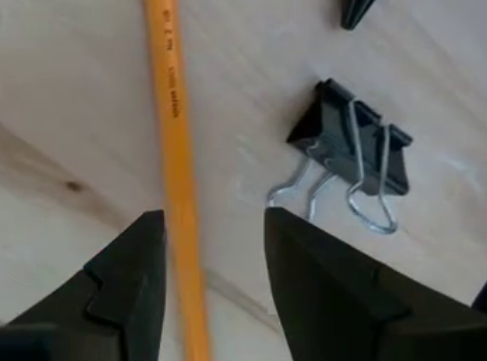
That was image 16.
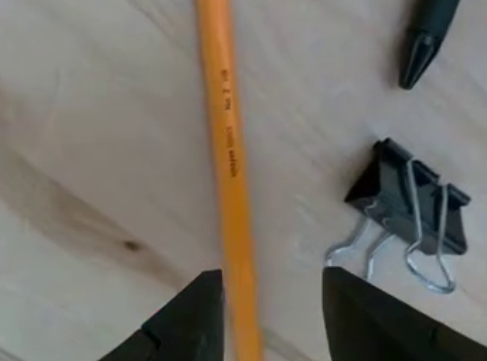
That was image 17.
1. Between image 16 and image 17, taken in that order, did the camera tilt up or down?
up
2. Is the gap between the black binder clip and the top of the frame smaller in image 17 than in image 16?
no
